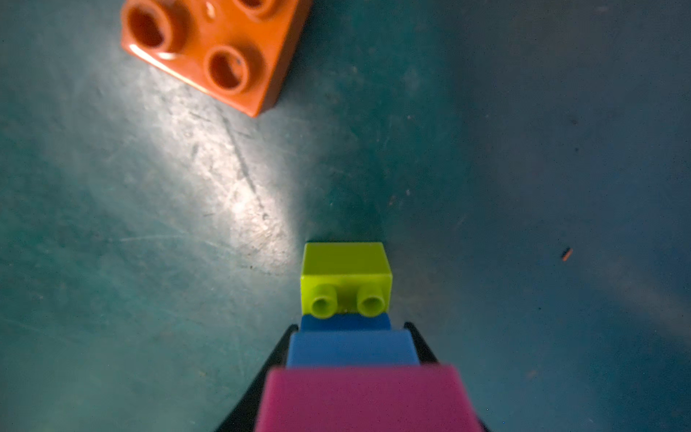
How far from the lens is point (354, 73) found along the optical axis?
76 mm

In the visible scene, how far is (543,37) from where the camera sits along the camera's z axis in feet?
0.25

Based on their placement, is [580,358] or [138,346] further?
[580,358]

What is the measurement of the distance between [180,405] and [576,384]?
0.787 ft

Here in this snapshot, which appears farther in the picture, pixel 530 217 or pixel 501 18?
pixel 530 217

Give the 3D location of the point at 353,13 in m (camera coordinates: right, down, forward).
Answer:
(0.002, -0.055, 0.070)

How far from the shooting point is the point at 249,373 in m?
0.13

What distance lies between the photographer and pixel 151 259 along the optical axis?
97mm

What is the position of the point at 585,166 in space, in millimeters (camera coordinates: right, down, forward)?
(94, -18, 97)

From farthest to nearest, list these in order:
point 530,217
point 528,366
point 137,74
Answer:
point 528,366, point 530,217, point 137,74

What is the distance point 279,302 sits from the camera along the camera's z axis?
0.11 m

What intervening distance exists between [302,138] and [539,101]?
8.3 cm

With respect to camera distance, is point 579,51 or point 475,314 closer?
point 579,51

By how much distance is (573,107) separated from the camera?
87 millimetres

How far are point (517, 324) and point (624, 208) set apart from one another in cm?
6.8

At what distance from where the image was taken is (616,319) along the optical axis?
0.14m

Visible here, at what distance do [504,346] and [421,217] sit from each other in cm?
9.6

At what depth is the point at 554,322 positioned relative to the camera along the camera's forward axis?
13.3 cm

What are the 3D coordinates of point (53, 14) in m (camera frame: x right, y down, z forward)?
(-0.079, -0.051, 0.065)

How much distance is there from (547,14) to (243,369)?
0.600 feet

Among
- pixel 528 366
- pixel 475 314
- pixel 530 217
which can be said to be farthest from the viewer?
pixel 528 366

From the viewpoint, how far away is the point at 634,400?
173mm

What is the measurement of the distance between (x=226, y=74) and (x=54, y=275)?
109 millimetres
